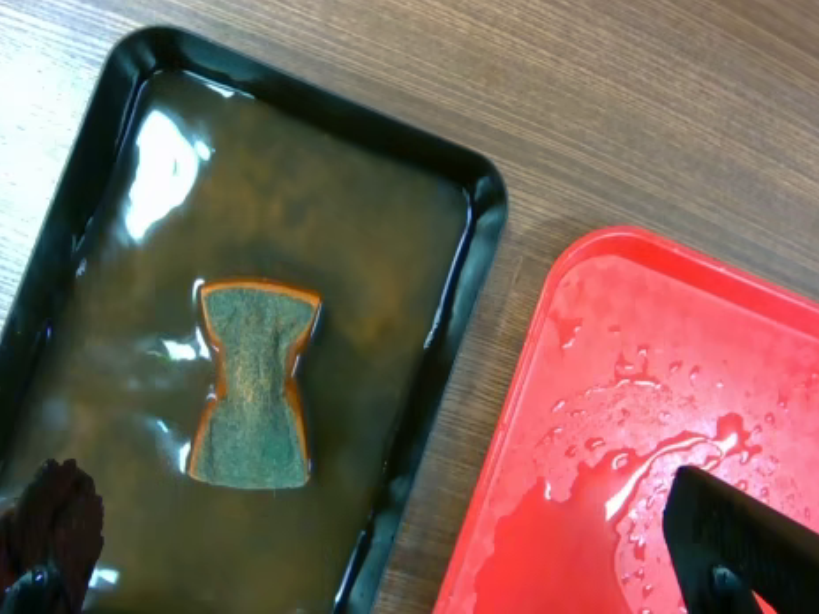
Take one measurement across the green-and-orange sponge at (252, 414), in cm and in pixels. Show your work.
Actual size ≈ 9.3 cm
Endpoints: (248, 489), (261, 283)
Apparent size = sqrt((261 - 248)^2 + (489 - 283)^2) = 206 px
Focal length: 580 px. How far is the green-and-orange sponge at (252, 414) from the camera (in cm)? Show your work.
Distance from the camera = focal length * actual size / apparent size = 580 * 9.3 / 206 = 26.2 cm
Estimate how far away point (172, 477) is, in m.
0.277
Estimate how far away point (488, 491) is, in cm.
30.6
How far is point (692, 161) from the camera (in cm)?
33.1
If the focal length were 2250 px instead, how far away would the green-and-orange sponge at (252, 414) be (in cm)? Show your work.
Distance from the camera = focal length * actual size / apparent size = 2250 * 9.3 / 206 = 101.6 cm
